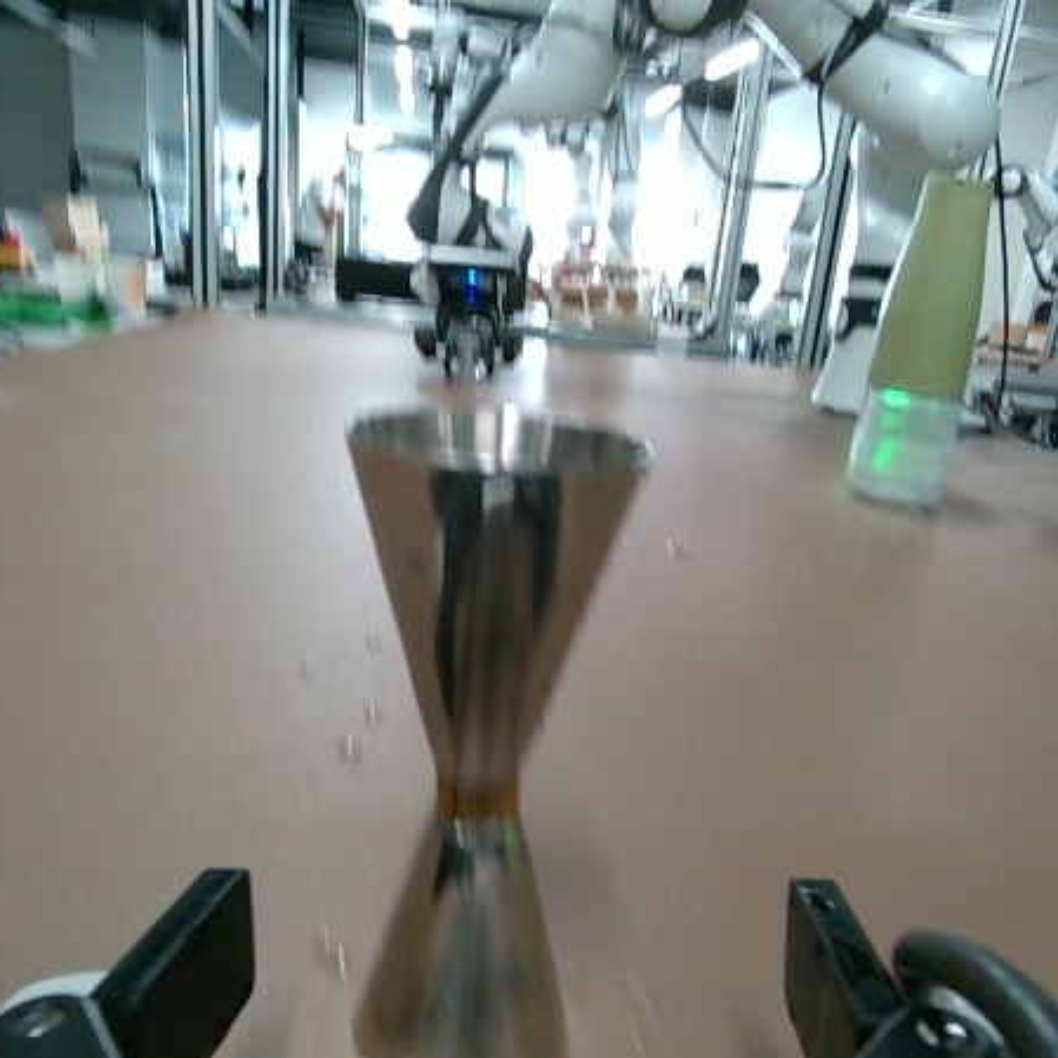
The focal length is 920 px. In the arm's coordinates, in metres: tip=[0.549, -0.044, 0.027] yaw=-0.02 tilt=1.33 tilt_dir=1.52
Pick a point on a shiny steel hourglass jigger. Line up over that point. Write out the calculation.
Shiny steel hourglass jigger: at (491, 731)
Going straight down, the gripper lands at: (520, 920)
Offset right in the picture ≈ -0.007 m
Offset up in the picture ≈ -0.006 m (measured in the arm's xy plane; from this camera angle, the point appears above the landing spot)
Picture right, in the arm's axes = (cos(yaw), sin(yaw)) = (cos(-0.02), sin(-0.02)) = (1.000, -0.020)
Picture up, in the arm's axes = (-sin(yaw), cos(yaw)) = (0.020, 1.000)
Move = offset right × picture right + offset up × picture up = -0.007 × (1.000, -0.020) + (-0.006) × (0.020, 1.000) = (-0.007, -0.006) m
Target = tip + move = (0.549, -0.044) + (-0.007, -0.006) = (0.542, -0.050) m
Length of the move = √((-0.007)² + (-0.006)²) = 0.009 m
Lined up to begin with (within 0.02 m)? 0.009 < 0.02, so yes
